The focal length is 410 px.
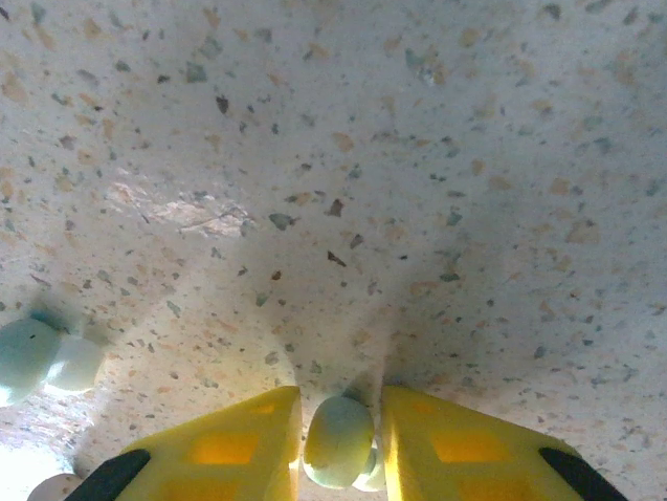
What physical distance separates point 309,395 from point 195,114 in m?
0.065

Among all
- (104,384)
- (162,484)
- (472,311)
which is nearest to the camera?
(162,484)

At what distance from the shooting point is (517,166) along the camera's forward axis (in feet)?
0.206

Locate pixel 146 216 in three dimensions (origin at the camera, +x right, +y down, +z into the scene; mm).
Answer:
(-34, -6, 74)

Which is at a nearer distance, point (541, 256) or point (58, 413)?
point (541, 256)

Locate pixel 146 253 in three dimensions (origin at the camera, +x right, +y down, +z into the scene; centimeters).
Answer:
(-3.6, 0.1, 7.9)

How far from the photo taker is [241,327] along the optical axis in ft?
0.281

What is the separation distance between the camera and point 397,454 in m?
0.070

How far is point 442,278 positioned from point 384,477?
0.051m

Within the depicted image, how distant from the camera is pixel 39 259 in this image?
8.2 cm

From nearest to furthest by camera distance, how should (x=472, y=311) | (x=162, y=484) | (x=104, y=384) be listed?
(x=162, y=484)
(x=472, y=311)
(x=104, y=384)

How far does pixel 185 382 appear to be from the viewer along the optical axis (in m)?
0.097

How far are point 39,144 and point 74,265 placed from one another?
0.081 ft

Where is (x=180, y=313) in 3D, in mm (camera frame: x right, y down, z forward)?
(-32, 13, 86)

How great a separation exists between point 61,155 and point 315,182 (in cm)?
4.4

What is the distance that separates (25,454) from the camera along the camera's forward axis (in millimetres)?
121

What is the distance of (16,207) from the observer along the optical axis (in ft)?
0.251

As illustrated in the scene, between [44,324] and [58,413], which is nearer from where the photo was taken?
[44,324]

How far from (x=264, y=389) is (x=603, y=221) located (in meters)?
0.076

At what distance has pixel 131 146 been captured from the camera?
0.223ft

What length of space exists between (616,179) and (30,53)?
0.091 m

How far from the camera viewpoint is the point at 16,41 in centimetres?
6.1

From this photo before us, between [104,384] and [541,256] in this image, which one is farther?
[104,384]
